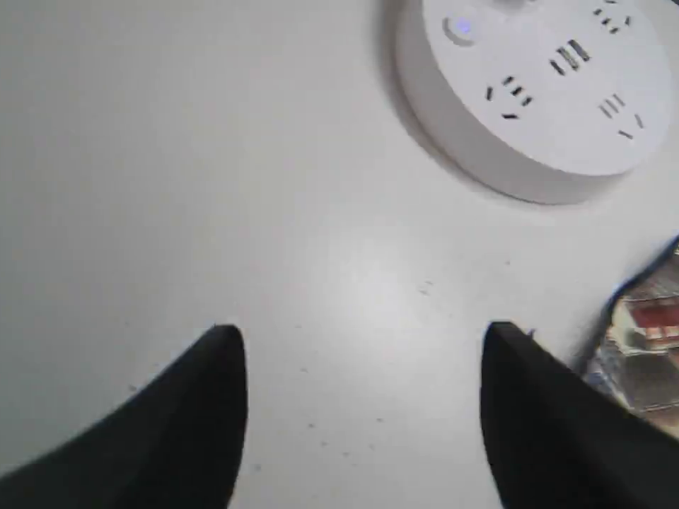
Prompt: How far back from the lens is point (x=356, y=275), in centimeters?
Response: 26.9 cm

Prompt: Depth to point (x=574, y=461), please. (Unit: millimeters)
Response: 80 mm

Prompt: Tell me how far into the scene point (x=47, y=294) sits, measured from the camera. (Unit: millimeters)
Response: 232 mm

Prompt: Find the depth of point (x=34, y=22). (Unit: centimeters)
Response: 26.2 cm

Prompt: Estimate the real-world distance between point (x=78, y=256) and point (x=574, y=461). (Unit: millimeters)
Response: 204 mm

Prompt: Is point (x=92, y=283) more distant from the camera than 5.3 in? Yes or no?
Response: yes

